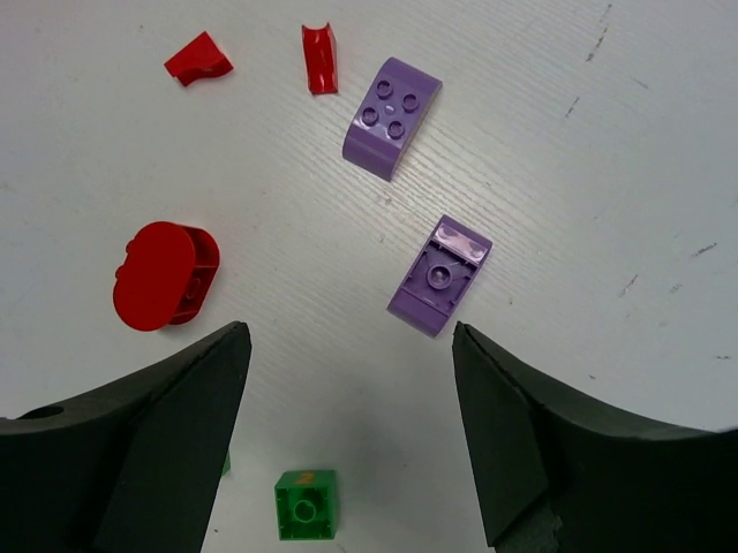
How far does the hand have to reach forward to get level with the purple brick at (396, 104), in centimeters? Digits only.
14.5
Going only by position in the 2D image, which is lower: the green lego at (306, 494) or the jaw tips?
The green lego at (306, 494)
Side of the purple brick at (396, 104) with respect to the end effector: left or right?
right
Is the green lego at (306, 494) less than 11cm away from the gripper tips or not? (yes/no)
No
